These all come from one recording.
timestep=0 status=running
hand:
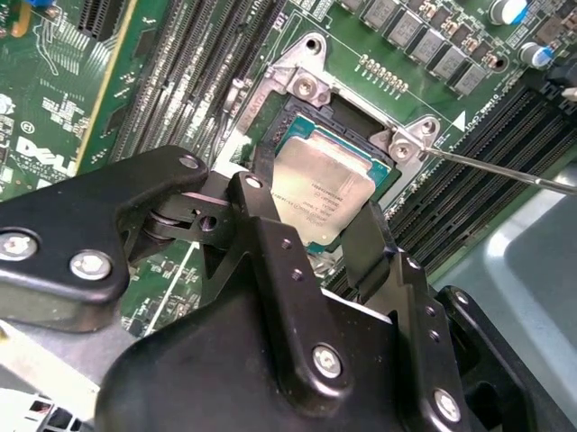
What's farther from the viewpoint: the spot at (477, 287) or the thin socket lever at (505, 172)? the spot at (477, 287)
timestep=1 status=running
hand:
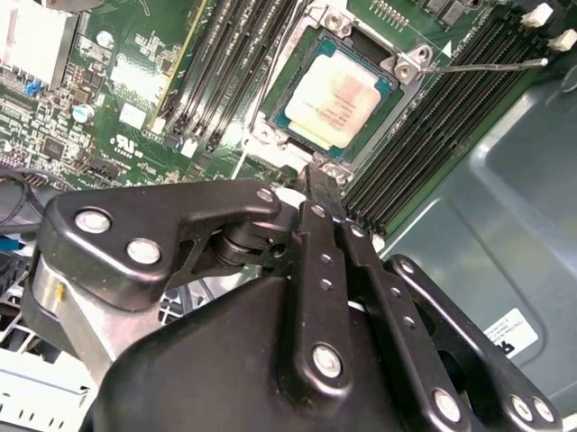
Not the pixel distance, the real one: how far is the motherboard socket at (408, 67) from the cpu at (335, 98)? roughly 0.041 metres
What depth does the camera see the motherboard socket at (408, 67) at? roughly 0.189 metres
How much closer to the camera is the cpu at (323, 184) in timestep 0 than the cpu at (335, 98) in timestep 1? 0.051 metres
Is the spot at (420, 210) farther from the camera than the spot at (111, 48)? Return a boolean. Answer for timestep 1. true
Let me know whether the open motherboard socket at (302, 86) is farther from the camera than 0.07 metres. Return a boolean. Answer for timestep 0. true
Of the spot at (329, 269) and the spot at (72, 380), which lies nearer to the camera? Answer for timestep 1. the spot at (329, 269)
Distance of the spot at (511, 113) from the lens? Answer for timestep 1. roughly 0.207 metres
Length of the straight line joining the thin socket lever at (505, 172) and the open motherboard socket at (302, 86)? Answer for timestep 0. roughly 0.074 metres
